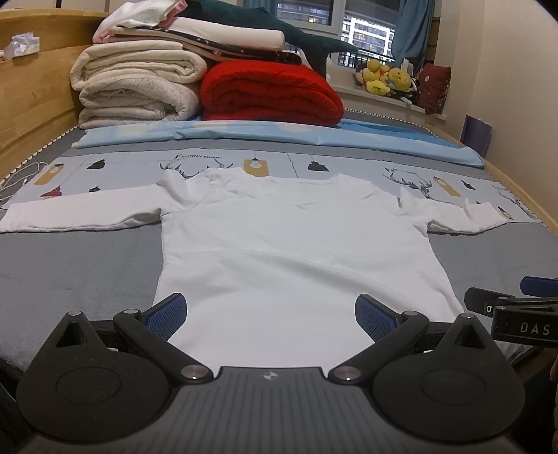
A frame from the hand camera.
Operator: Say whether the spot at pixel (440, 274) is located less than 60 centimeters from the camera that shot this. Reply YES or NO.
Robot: YES
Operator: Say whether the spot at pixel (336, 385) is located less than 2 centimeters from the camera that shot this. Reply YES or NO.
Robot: NO
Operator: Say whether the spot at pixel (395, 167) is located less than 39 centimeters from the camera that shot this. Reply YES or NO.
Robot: NO
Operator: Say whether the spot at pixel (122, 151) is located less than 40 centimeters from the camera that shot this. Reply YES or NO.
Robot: NO
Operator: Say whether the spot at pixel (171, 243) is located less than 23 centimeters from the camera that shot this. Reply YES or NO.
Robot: NO
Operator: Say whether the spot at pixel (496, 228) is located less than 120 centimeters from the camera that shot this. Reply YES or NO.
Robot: YES
